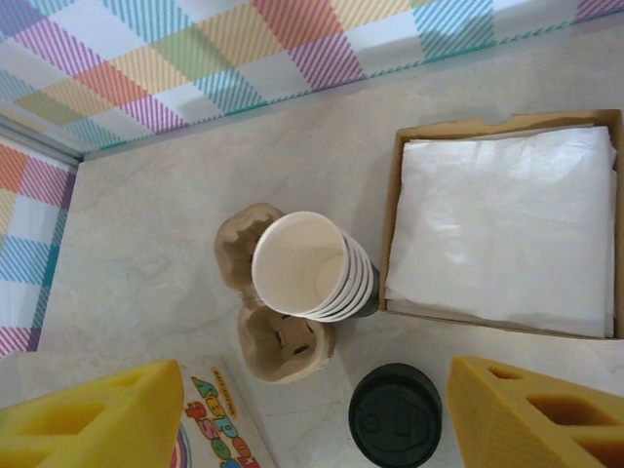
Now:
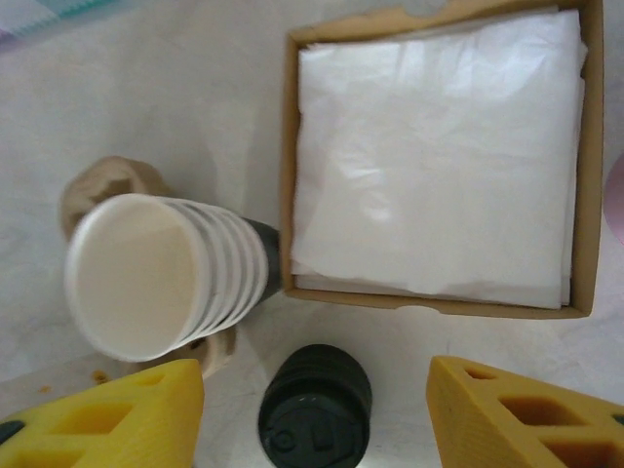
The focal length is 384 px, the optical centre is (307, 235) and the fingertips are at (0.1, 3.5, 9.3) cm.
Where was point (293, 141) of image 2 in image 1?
[395, 202]
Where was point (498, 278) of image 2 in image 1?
[552, 311]
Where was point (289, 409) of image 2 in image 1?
[377, 395]
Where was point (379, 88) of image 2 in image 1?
[460, 170]
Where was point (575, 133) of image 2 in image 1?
[611, 207]
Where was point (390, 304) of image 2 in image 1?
[462, 324]
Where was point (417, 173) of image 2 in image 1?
[487, 230]
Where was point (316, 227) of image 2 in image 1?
[407, 264]
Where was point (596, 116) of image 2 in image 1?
out of view
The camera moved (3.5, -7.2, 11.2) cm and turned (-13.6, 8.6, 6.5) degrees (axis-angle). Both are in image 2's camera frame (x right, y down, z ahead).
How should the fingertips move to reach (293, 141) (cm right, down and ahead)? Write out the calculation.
Match in image 1: (395, 202)
Lens distortion: small
With the camera's turn undone = (395, 202) rotated by (13.6, -8.6, -6.5) degrees = (329, 101)
Shift in y = 101 - 141 = -40 px
Pixels from centre = 101 - 235 = -134 px
Depth = (focal length * move down - pixels from centre * move ahead) / shift = (384 * (-7.2) - (-134) * 11.2) / (-40) = (-2764.8 - (-1500.8)) / (-40) = -1264 / (-40) = 31.6 cm
Right of the camera = (x - centre x) * depth / focal length = (293 - 307) * 31.6 / 384 = -1.2 cm
Down from the camera = (y - centre y) * depth / focal length = (141 - 235) * 31.6 / 384 = -7.7 cm
From the fingertips = (right, down, depth) - fingertips = (-1.2, -7.7, 31.6) - (0.1, 3.5, 9.3) = (-1.3, -11.2, 22.3) cm
Would closing now pinch that exact spot? no
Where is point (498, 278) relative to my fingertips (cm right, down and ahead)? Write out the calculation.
Match in image 1: (552, 311)
Lens distortion: small
With the camera's turn undone = (552, 311) rotated by (13.6, -8.6, -6.5) degrees = (477, 194)
Shift in y = 194 - 278 = -84 px
Pixels from centre = 194 - 235 = -41 px
Depth = (focal length * move down - pixels from centre * move ahead) / shift = (384 * (-7.2) - (-41) * 11.2) / (-84) = (-2764.8 - (-459.2)) / (-84) = -2305.6 / (-84) = 27.4 cm
Right of the camera ≈ 13.8 cm
Down from the camera ≈ 3.1 cm
From the fingertips = (right, down, depth) - fingertips = (13.8, 3.1, 27.4) - (0.1, 3.5, 9.3) = (13.7, -0.4, 18.1) cm
Would closing now pinch that exact spot? no
